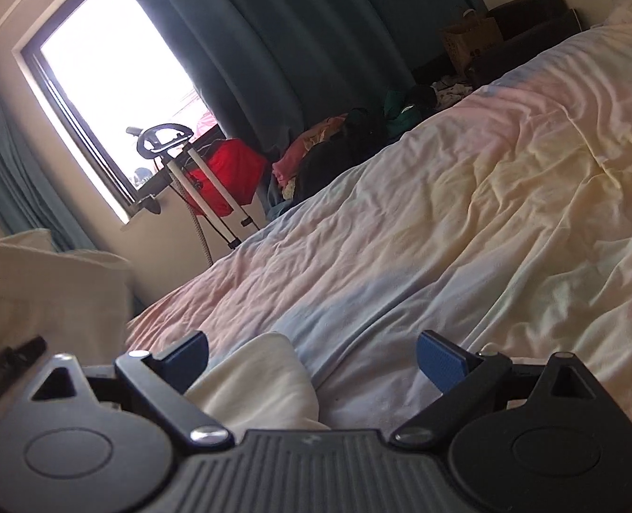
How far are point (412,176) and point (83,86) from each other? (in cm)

I'd say 202.3 cm.

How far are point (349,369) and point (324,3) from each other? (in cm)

I'd say 171.3 cm.

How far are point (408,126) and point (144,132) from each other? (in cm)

I'd say 95.6 cm.

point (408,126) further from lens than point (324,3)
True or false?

False.

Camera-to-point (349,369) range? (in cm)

I'd say 31.8 cm.

